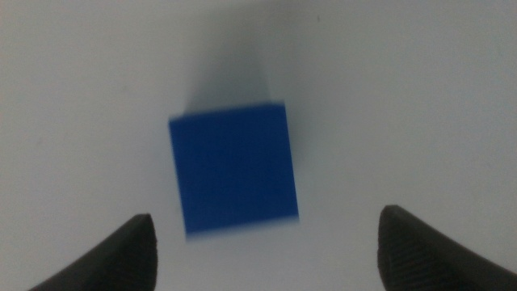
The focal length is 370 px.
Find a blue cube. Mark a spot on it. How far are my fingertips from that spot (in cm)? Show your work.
Where the fingertips would meet: at (270, 241), depth: about 11.9 cm
Blue cube: at (230, 142), depth: about 16.5 cm
Forward = object depth - fingertip depth = 16.5 - 11.9 = 4.6 cm
Right of the fingertips: about -1.6 cm
Down from the fingertips: about -3.2 cm
Total distance = sqrt(forward^2 + right^2 + down^2) = sqrt(4.6^2 + (-1.6)^2 + (-3.2)^2) = 5.8 cm
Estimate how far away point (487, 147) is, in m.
0.21
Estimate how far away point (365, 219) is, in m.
0.21
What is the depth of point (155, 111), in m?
0.19
